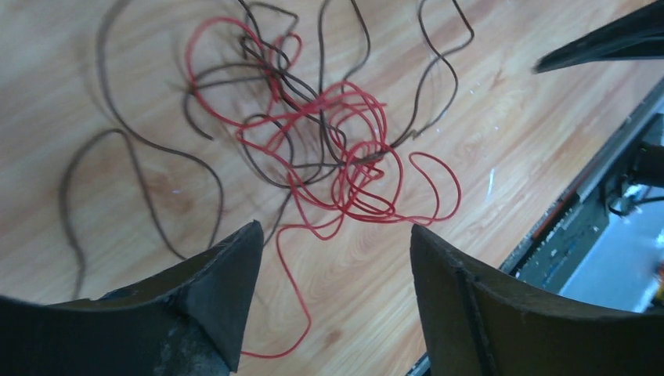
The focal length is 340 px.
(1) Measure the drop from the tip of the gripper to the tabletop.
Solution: 7.1 cm
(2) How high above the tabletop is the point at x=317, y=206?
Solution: 0.0 cm
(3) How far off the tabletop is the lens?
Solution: 18.8 cm
